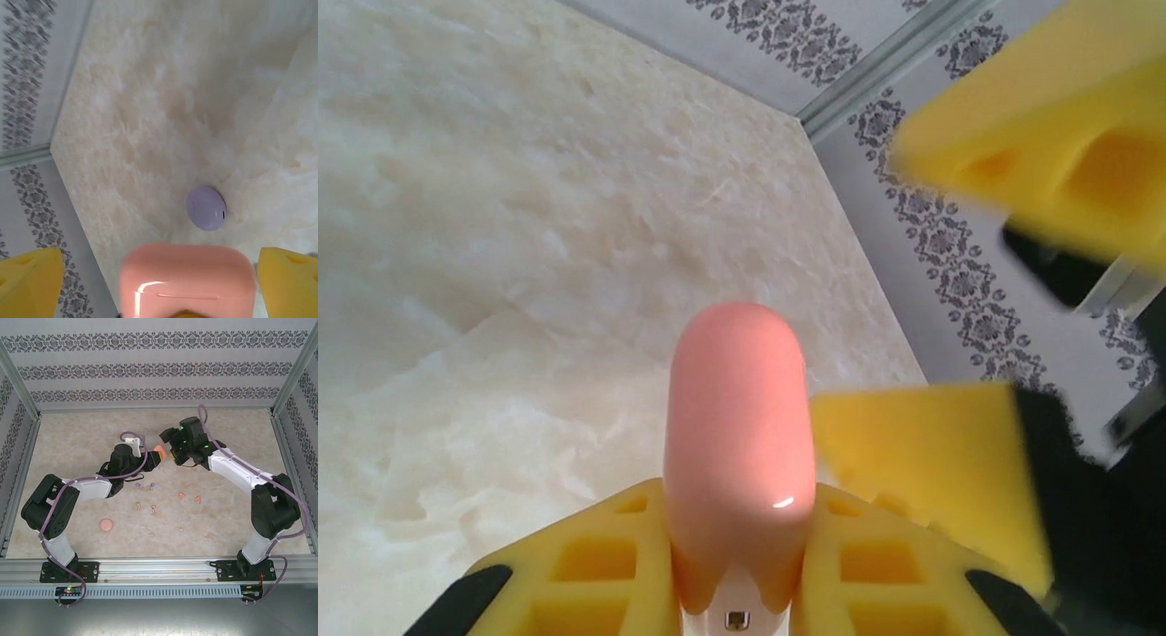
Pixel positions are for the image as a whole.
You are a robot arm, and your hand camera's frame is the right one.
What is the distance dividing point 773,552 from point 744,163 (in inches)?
18.33

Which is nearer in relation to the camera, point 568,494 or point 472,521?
point 472,521

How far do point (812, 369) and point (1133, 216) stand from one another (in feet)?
1.18

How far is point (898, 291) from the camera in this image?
681mm

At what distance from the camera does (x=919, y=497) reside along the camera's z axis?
0.12 metres

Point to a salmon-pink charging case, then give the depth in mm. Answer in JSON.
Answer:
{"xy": [731, 439], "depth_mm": 65}

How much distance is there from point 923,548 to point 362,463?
18.5cm

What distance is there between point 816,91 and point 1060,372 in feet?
1.49

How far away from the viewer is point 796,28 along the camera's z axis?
0.57 meters

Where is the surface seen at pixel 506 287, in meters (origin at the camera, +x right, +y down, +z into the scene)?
(-0.107, -0.016, 0.246)

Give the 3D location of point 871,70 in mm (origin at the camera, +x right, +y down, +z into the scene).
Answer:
(177, -322, 662)

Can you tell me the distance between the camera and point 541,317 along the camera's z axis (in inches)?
9.95

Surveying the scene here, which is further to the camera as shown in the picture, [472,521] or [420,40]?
[420,40]

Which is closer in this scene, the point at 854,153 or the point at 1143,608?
the point at 1143,608

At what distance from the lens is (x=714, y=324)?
78 millimetres

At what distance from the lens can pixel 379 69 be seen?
24.7 cm

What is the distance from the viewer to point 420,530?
0.18 metres

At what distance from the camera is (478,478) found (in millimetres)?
199
